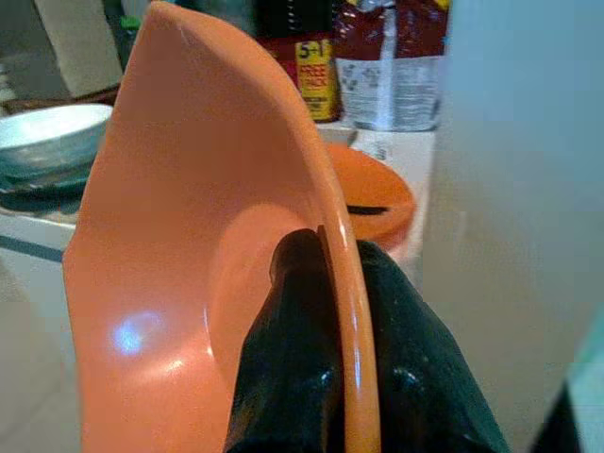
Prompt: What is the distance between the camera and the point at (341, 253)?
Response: about 61 millimeters

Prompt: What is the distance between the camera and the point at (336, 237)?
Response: about 62 millimeters

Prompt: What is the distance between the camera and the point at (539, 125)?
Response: about 164 millimeters

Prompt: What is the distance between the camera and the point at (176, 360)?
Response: about 180 millimeters

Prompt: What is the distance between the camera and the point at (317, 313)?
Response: about 62 millimeters

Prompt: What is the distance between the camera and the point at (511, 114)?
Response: about 166 millimeters

